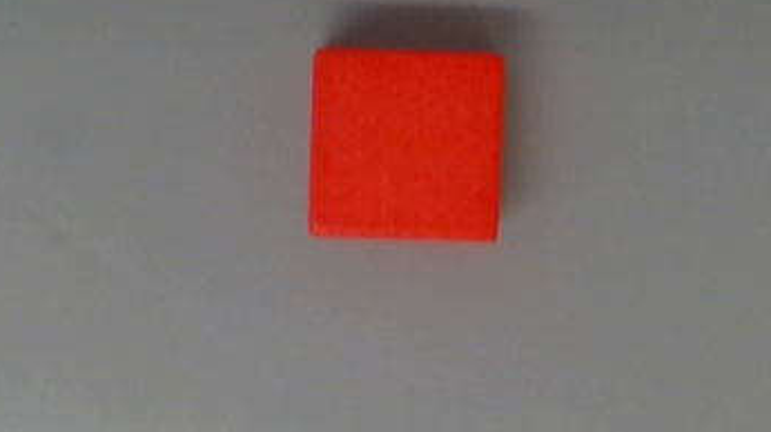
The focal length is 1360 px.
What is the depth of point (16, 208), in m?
0.34
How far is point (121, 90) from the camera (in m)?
0.34
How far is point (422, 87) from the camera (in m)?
0.32
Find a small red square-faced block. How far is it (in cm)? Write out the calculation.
Pixel: (406, 123)
Edge pixels: (313, 142), (500, 147)
Apparent size = √((500 - 313)² + (147 - 142)²) = 187 px
Physical size ≈ 4.4 cm
Depth = focal length × physical size / apparent size = 1360 × 4.4 / 187 = 32.0 cm
